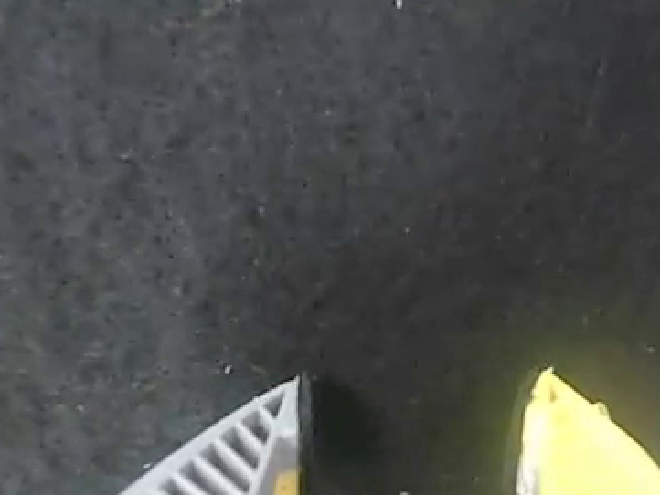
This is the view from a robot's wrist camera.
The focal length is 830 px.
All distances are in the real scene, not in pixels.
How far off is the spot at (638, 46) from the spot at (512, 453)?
0.060 m
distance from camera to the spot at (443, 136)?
0.115 m
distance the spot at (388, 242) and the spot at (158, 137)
0.034 m
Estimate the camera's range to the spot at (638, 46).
0.114 m
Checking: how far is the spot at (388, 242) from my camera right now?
0.117 m
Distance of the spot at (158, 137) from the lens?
0.115 m
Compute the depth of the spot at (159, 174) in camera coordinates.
0.116 m
